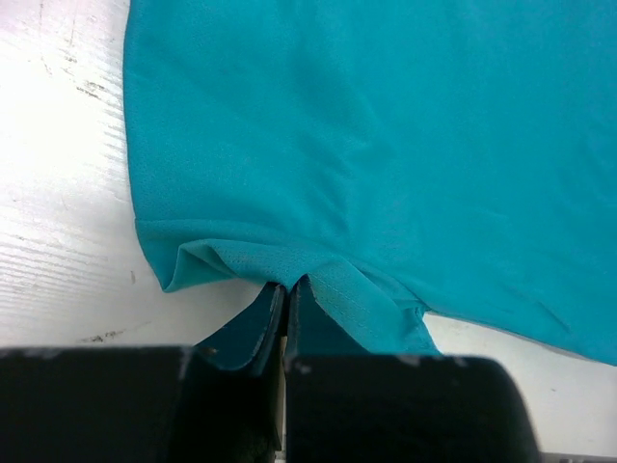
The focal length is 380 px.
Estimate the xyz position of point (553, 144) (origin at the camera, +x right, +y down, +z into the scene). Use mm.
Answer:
(187, -69, 283)

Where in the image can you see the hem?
[366,299]

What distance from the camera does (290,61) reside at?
0.19m

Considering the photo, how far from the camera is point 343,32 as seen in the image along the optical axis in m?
0.20

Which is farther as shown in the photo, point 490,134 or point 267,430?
point 490,134

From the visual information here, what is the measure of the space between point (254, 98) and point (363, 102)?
6.0cm

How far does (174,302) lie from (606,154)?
0.34m

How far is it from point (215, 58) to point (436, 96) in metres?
0.14

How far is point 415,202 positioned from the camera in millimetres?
232

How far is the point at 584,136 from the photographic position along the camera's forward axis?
294 millimetres

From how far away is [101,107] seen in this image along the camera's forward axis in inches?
6.14

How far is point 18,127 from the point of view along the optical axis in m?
0.14

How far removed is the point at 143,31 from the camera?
0.16 meters

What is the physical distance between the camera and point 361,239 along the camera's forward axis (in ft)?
0.70

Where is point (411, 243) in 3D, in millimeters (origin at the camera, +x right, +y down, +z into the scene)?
(64, 5, 231)

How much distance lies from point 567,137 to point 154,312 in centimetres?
31.3

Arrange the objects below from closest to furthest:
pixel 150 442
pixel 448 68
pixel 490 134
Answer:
pixel 150 442 < pixel 448 68 < pixel 490 134

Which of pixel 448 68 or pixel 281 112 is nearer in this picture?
pixel 281 112
